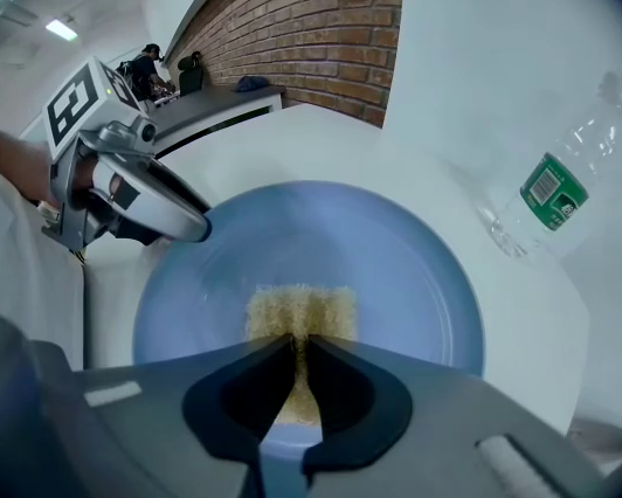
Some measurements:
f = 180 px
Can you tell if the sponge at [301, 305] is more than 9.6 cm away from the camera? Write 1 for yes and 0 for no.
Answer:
1
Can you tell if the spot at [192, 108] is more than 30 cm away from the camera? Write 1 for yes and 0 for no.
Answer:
1
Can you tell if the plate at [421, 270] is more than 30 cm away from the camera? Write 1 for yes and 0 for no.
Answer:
0
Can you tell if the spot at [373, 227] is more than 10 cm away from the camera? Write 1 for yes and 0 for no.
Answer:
1
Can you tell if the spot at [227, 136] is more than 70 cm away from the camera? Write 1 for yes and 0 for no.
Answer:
0
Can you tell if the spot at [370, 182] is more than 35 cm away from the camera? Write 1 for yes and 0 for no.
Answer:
0
